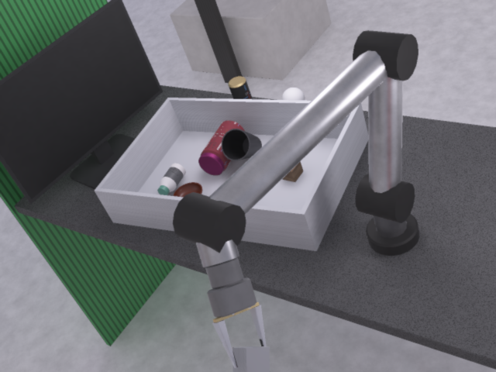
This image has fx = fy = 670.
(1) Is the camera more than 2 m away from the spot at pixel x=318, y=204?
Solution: no
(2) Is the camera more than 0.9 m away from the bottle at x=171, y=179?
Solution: yes
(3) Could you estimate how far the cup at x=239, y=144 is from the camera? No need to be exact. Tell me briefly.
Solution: Looks like 1.8 m.
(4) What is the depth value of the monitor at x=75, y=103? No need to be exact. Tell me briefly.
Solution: About 1.9 m from the camera.
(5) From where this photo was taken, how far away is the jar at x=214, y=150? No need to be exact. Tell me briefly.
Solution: 1.8 m from the camera.
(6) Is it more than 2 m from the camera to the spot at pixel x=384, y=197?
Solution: no
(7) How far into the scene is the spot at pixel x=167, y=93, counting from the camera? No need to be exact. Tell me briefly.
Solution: Depth: 2.3 m.
